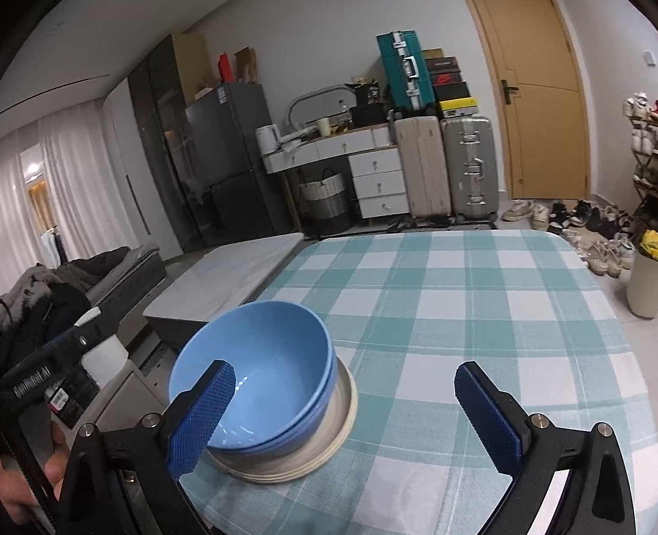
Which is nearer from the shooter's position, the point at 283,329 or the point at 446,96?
the point at 283,329

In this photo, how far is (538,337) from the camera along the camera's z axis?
0.27m

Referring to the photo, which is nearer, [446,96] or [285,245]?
[285,245]

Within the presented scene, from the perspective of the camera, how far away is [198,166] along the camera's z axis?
6.989 feet

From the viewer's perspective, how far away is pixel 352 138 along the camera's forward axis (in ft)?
5.47

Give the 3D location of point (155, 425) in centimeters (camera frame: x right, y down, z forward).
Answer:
(-5.5, 4.7, 6.0)

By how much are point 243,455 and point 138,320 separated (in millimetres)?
1630

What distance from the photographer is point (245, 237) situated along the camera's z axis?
231.7 centimetres

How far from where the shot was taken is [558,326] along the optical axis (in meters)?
0.27

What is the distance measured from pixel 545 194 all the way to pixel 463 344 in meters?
2.35

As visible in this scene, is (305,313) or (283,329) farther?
(283,329)

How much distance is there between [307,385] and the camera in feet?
0.90

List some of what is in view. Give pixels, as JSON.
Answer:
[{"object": "wooden door", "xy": [543, 91]}]

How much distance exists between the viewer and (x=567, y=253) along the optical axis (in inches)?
15.80

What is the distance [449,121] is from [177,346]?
6.244ft

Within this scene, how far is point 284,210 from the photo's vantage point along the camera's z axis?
2.25 meters

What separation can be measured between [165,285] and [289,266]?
1.33 metres

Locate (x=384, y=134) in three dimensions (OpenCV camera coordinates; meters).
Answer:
(0.357, -0.892, 1.615)
